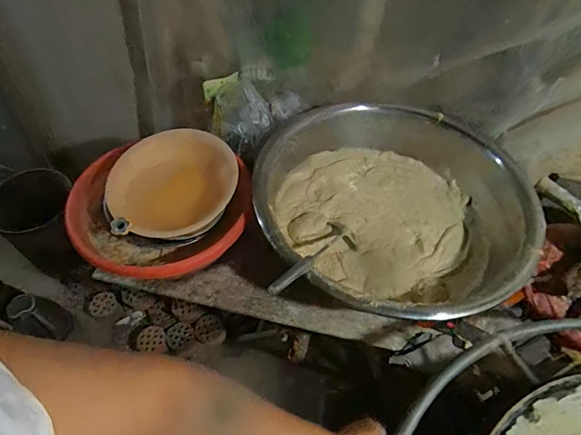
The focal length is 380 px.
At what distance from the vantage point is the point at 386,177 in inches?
39.34

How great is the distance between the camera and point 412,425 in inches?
19.89

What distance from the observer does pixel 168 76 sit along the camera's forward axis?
1.112 meters

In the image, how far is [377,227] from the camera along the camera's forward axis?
2.906ft

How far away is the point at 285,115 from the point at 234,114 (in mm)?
137

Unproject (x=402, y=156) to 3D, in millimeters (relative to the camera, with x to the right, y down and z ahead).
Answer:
(307, -168, 1042)

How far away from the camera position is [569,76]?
0.810 meters

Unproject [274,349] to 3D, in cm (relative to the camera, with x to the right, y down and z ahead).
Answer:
(-5.7, 47.7, 136.8)

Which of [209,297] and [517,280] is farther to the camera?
[209,297]

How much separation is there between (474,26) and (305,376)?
1.166 metres

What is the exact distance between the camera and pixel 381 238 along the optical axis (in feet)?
2.850

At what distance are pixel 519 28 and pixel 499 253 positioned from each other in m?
0.481

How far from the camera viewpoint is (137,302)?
4.384ft

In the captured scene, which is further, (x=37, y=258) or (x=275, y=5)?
(x=37, y=258)

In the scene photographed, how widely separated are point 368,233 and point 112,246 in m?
0.558

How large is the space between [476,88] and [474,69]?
4.6 centimetres

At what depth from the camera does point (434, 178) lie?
1012 mm

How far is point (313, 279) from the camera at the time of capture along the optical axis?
2.211ft

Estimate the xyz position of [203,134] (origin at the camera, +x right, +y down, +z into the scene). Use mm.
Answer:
(-196, -188, 858)

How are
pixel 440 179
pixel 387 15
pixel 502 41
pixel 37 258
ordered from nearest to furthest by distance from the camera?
pixel 502 41 < pixel 387 15 < pixel 440 179 < pixel 37 258

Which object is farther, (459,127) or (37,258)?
(37,258)

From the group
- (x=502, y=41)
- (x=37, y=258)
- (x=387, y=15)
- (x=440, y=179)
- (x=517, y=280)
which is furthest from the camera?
(x=37, y=258)

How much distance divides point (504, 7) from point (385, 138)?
38.1cm
